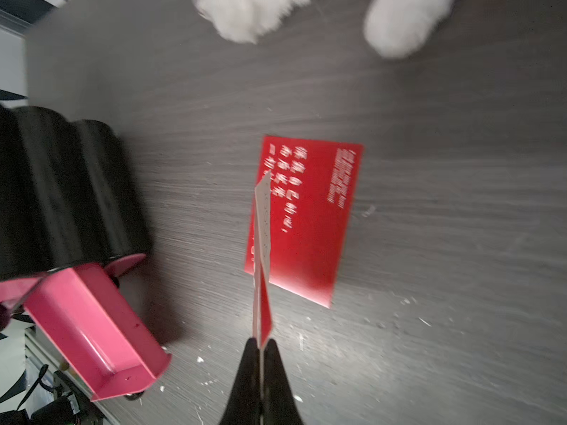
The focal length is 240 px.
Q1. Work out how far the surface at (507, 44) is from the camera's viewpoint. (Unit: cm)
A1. 16.7

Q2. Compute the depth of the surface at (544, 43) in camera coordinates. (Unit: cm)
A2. 16.0

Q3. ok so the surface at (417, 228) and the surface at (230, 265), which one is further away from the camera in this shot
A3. surface at (230, 265)

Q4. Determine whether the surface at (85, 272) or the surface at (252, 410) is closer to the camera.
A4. surface at (252, 410)

